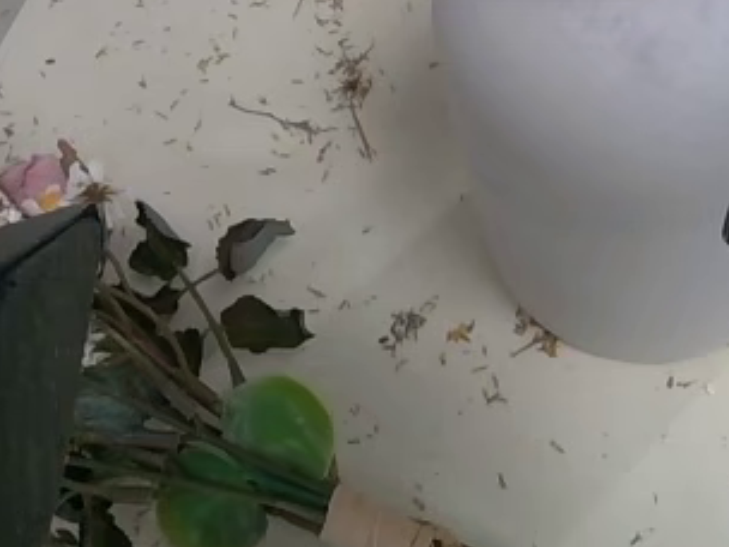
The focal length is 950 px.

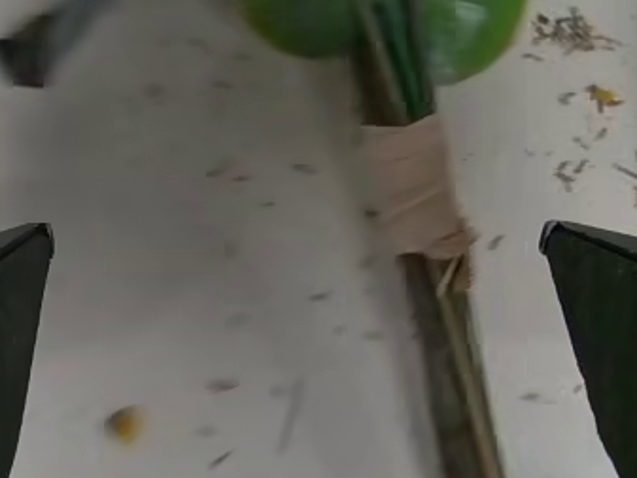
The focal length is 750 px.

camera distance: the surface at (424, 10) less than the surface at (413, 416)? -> yes
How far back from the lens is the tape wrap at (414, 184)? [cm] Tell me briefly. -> Estimated at 12.7 cm.
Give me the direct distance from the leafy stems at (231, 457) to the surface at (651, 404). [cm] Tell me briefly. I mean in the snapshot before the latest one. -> Close to 9.6 cm.
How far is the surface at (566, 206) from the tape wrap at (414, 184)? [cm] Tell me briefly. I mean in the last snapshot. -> Looks like 4.6 cm.
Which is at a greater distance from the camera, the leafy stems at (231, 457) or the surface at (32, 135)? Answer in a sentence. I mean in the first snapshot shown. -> I'd go with the surface at (32, 135).
